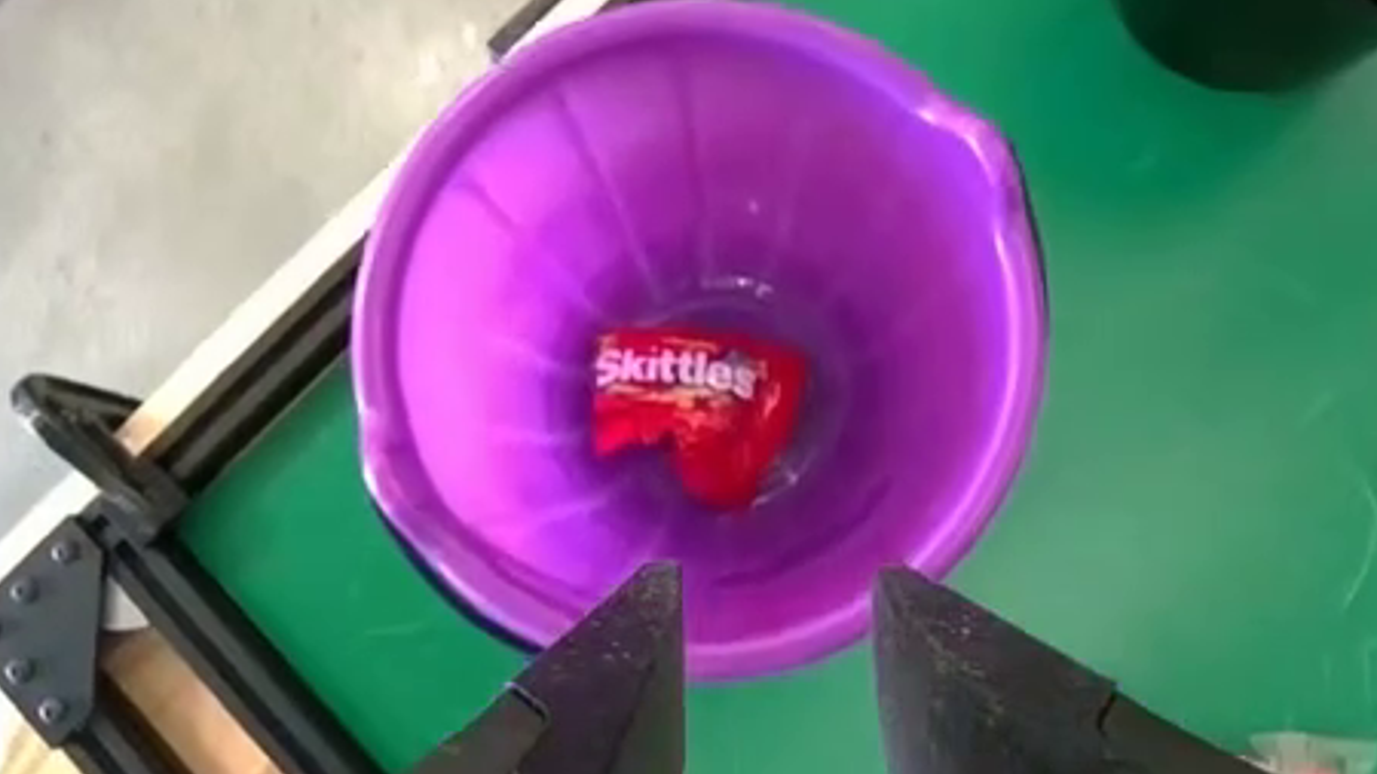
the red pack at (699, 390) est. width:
47 millimeters
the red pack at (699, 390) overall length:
71 millimeters
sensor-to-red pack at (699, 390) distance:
344 millimeters
